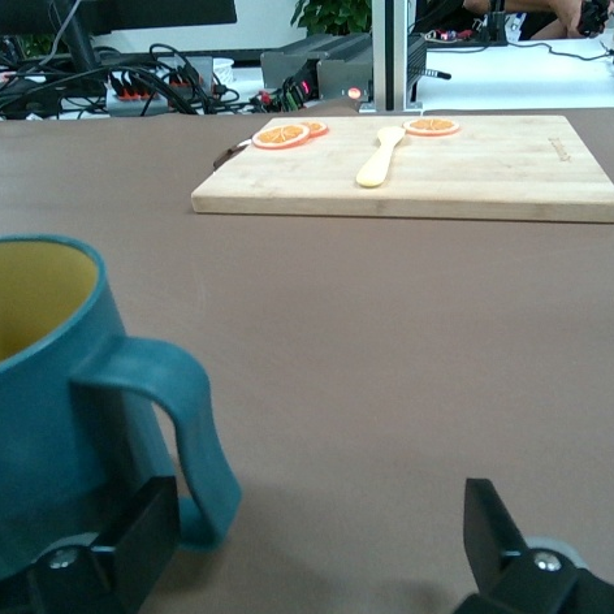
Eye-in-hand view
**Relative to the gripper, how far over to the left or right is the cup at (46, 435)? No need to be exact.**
left by 6 centimetres

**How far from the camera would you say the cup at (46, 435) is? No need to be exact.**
12 centimetres

